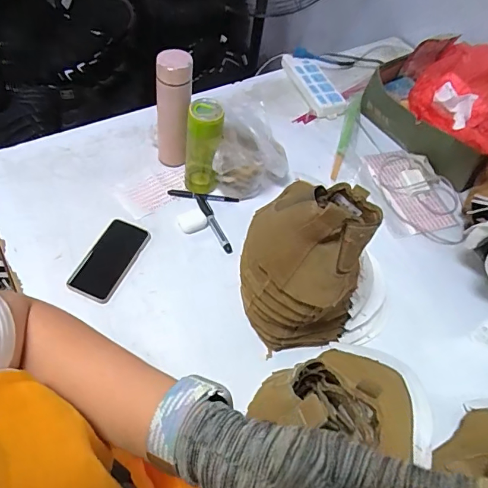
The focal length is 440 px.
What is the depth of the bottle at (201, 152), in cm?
84.1
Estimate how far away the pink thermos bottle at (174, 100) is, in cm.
86.0
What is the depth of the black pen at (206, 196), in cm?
89.3
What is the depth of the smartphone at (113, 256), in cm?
78.6
